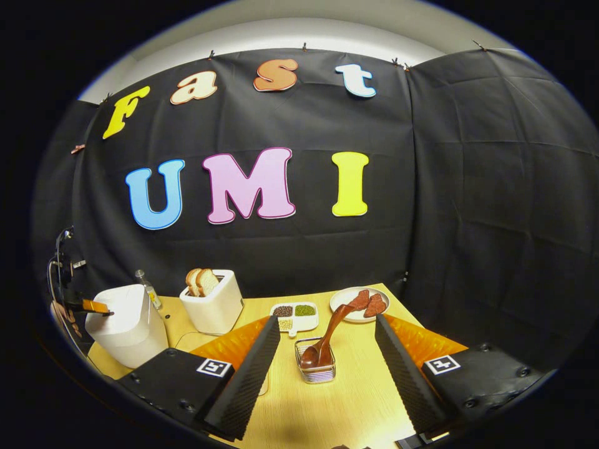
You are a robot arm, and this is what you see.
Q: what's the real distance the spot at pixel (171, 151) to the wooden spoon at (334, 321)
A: ~90.1 centimeters
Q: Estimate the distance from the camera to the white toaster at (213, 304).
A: ~47.7 centimeters
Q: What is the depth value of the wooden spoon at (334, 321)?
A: ~35.7 centimeters
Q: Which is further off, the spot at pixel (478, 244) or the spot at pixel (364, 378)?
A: the spot at pixel (478, 244)
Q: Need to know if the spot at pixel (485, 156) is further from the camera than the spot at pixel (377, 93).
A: no
